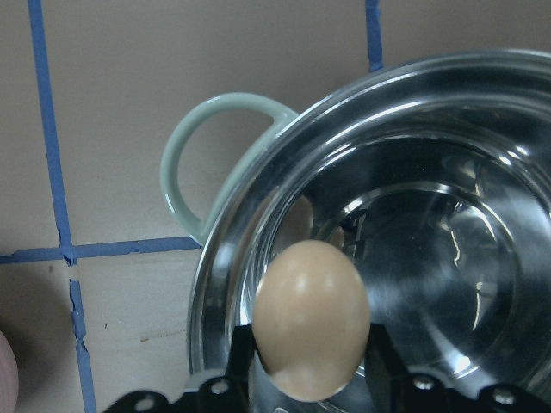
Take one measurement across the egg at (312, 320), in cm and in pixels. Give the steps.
True size ~ 4.2 cm
Edge pixels: (252, 320), (369, 320)
Apparent size = 369 - 252 = 117 px
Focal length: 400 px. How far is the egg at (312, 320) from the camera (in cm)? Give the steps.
Depth = focal length * true size / apparent size = 400 * 4.2 / 117 = 14.4 cm
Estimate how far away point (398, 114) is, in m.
0.170
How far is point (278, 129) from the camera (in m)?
0.170
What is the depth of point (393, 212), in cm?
24.6
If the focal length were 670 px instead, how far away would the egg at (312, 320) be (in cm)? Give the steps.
Depth = focal length * true size / apparent size = 670 * 4.2 / 117 = 24.1 cm
